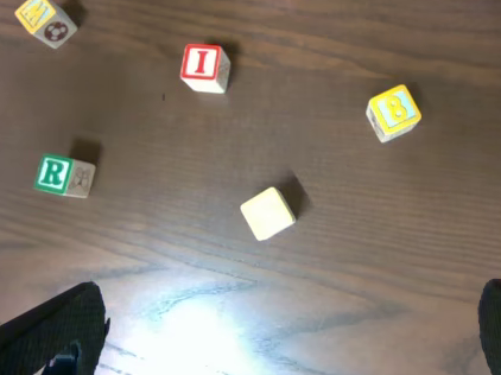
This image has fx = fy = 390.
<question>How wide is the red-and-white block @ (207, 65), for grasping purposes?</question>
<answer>38 mm</answer>
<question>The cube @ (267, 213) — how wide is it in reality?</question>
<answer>32 mm</answer>
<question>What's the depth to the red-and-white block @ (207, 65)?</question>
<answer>306 mm</answer>
